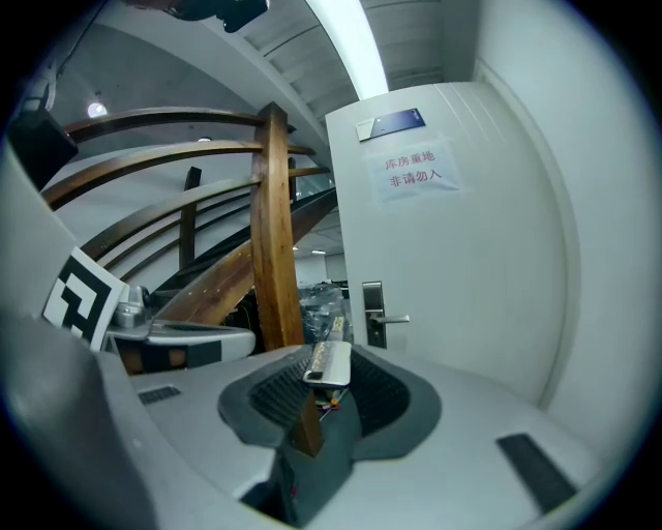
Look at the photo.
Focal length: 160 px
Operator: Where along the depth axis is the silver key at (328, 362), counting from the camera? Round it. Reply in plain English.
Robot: Maybe 9 centimeters.
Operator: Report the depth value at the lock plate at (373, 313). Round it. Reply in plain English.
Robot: Looks like 54 centimeters.
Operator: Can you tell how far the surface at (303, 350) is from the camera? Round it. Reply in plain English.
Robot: Its depth is about 10 centimeters.
